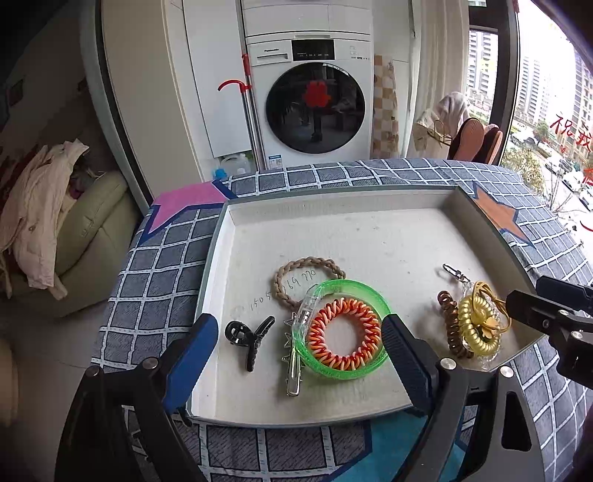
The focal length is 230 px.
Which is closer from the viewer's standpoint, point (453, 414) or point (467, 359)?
point (453, 414)

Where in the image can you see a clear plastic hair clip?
(306, 313)

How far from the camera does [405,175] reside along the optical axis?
1.046 feet

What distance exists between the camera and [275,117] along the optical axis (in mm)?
960

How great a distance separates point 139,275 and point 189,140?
0.709m

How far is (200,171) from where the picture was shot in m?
0.836

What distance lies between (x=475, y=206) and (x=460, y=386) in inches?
9.48

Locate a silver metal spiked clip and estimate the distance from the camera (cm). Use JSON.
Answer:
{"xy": [292, 371], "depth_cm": 13.8}

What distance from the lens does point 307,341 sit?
0.485 ft

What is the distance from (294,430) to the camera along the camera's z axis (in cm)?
11.8

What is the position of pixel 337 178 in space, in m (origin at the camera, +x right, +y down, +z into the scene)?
(0.054, -0.107, 0.308)

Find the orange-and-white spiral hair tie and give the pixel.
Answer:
(345, 334)

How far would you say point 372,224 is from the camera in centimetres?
24.0

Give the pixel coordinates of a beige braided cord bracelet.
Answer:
(308, 267)

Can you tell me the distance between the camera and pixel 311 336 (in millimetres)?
151

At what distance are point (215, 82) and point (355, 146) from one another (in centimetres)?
80.1

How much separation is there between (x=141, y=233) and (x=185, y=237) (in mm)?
86

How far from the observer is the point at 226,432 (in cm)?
11.7

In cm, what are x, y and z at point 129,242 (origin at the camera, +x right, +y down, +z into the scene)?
(-77.3, -5.0, 83.8)

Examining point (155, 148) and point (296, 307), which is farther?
point (155, 148)

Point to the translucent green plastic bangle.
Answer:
(374, 297)

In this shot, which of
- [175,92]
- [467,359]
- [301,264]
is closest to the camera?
[467,359]

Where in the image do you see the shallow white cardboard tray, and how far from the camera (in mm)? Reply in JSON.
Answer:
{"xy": [334, 200], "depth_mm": 245}
